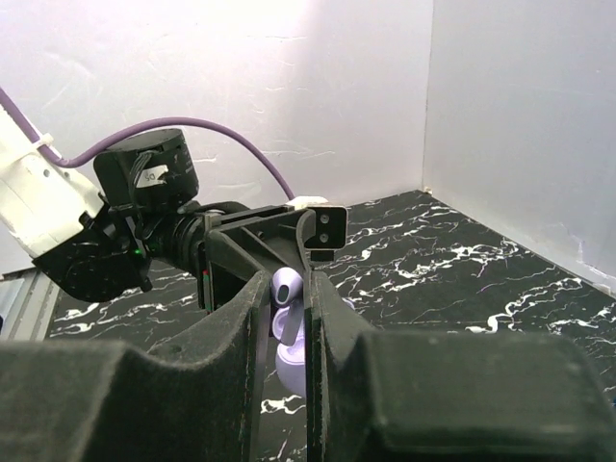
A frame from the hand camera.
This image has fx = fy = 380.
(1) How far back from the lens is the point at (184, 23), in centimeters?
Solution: 57.9
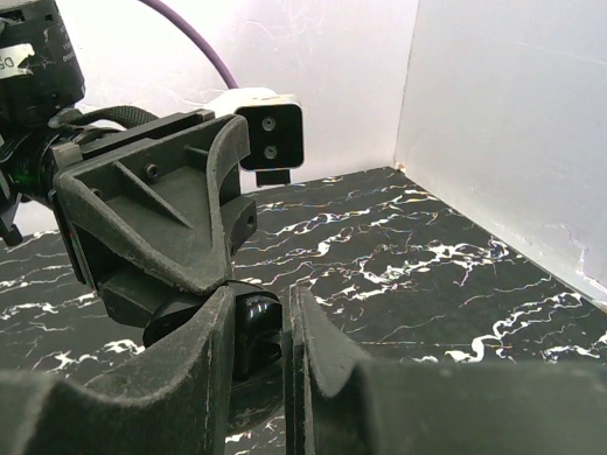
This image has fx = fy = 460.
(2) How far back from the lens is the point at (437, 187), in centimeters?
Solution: 76.3
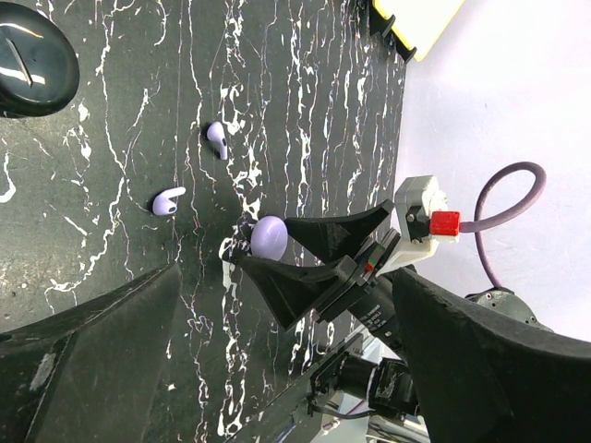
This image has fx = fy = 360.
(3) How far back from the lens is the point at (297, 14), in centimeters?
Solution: 38.2
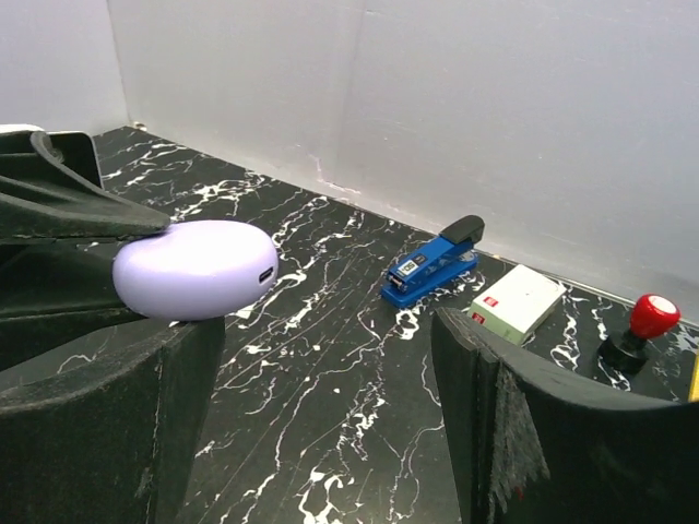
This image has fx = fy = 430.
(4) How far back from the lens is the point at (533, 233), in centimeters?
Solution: 55.4
